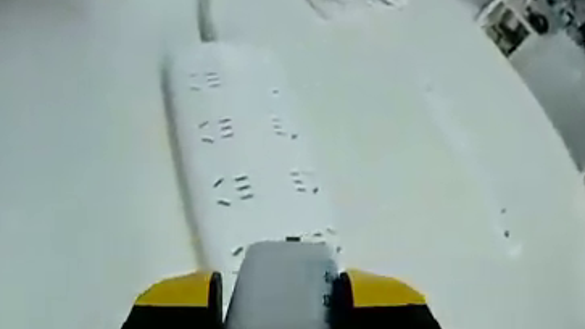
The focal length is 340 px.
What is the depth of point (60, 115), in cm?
21.8
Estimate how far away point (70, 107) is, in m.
0.226
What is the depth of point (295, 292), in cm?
10.1
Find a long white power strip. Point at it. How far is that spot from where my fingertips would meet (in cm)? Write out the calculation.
Where the fingertips would meet: at (309, 268), depth ≈ 12.8 cm
Long white power strip: at (253, 184), depth ≈ 21.9 cm
Ahead = object depth - fingertip depth = 21.9 - 12.8 = 9.1 cm
Right of the fingertips ≈ -2.9 cm
Down from the fingertips ≈ -1.9 cm
Straight-line distance = √(ahead² + right² + down²) = √(9.1² + (-2.9)² + (-1.9)²) = 9.7 cm
